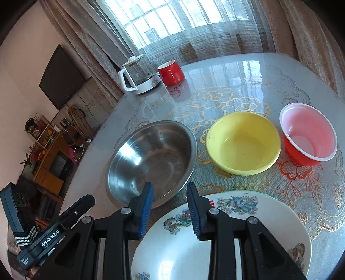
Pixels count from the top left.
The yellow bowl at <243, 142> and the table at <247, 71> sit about 33.4 cm from each other.
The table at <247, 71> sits 34.2 cm from the camera.
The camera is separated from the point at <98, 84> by 100.8 cm.
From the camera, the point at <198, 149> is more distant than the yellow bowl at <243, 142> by 4.2 cm.
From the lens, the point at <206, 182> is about 19.8 cm away.
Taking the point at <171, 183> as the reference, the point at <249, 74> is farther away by 10.6 cm.
